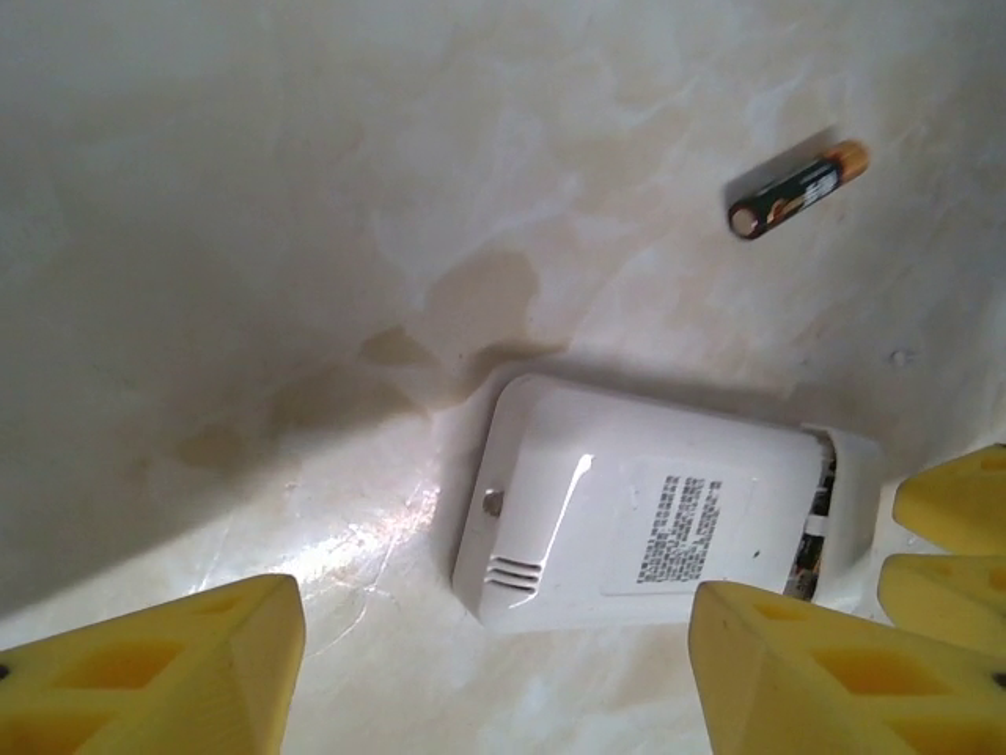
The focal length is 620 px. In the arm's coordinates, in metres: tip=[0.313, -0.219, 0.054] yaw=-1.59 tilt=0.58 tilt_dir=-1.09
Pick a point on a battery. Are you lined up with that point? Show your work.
Battery: at (799, 187)
Where the gripper would land: (401, 518)
Offset right in the image ~ 0.099 m
Offset up in the image ~ 0.070 m
Image right, in the arm's axes = (cos(yaw), sin(yaw)) = (cos(-1.59), sin(-1.59)) = (-0.019, -1.000)
Image up, in the arm's axes = (-sin(yaw), cos(yaw)) = (1.000, -0.019)
Move = offset right * image right + offset up * image up = 0.099 * (-0.019, -1.000) + 0.070 * (1.000, -0.019) = (0.068, -0.100) m
Goal = tip + move = (0.313, -0.219) + (0.068, -0.100) = (0.381, -0.319) m
Length of the move = sqrt(0.068**2 + (-0.100)**2) = 0.121 m
Lined up (within 0.02 m)? 0.121 >= 0.02, so no
